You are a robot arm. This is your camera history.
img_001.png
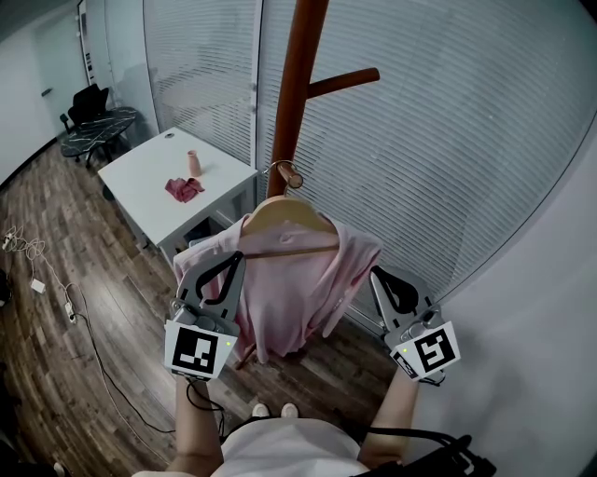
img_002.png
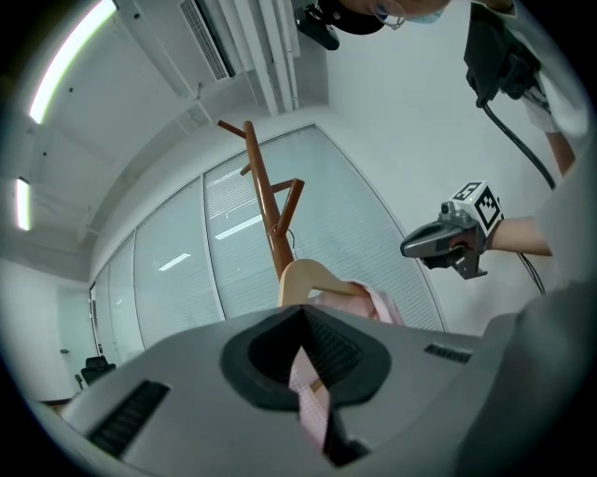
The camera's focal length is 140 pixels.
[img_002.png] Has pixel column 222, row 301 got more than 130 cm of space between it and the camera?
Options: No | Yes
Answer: No
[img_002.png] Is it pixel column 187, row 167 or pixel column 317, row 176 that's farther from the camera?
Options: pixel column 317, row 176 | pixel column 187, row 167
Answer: pixel column 187, row 167
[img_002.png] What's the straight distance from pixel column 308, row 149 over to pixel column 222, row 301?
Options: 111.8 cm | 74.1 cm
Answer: 111.8 cm
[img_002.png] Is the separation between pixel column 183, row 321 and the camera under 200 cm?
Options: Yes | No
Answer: Yes
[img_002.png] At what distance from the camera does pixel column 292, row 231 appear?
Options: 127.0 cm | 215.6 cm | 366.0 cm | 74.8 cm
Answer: 74.8 cm
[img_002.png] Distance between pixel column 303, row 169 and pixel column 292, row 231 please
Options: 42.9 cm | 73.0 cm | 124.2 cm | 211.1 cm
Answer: 42.9 cm
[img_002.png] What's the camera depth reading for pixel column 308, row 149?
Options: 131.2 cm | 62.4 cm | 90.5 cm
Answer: 90.5 cm
